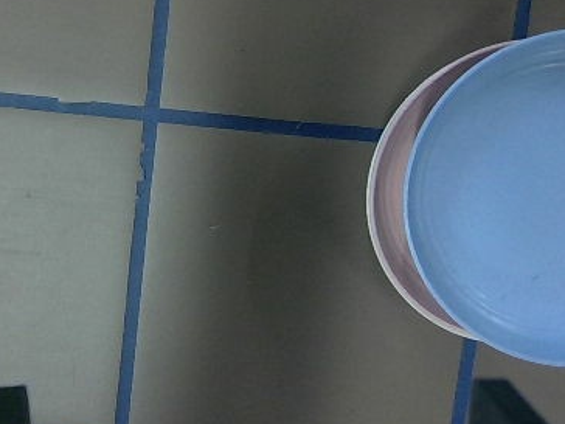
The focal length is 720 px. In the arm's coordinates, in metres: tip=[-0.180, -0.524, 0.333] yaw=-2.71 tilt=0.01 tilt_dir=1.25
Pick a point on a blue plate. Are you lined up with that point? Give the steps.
Blue plate: at (545, 173)
Spot straight below the gripper: (210, 168)
Error right in the image ≈ 0.230 m
Error up in the image ≈ -0.006 m
Image right, in the arm's axes = (cos(yaw), sin(yaw)) = (cos(-2.71), sin(-2.71)) = (-0.908, -0.418)
Image up, in the arm's axes = (-sin(yaw), cos(yaw)) = (0.418, -0.908)
Move = error right · image right + error up · image up = 0.230 · (-0.908, -0.418) + (-0.006) · (0.418, -0.908) = (-0.211, -0.091) m
Target = tip + move = (-0.180, -0.524) + (-0.211, -0.091) = (-0.391, -0.615) m
Distance to move = √((-0.211)² + (-0.091)²) = 0.230 m
Lined up (within 0.02 m)? 0.230 ≥ 0.02, so no
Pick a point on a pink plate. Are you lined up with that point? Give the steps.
Pink plate: at (387, 177)
Spot straight below the gripper: (210, 168)
Error right in the image ≈ 0.118 m
Error up in the image ≈ -0.005 m
Image right, in the arm's axes = (cos(yaw), sin(yaw)) = (cos(-2.71), sin(-2.71)) = (-0.908, -0.418)
Image up, in the arm's axes = (-sin(yaw), cos(yaw)) = (0.418, -0.908)
Move = error right · image right + error up · image up = 0.118 · (-0.908, -0.418) + (-0.005) · (0.418, -0.908) = (-0.109, -0.045) m
Target = tip + move = (-0.180, -0.524) + (-0.109, -0.045) = (-0.289, -0.569) m
Distance to move = √((-0.109)² + (-0.045)²) = 0.118 m
Lined up (within 0.02 m)? 0.118 ≥ 0.02, so no
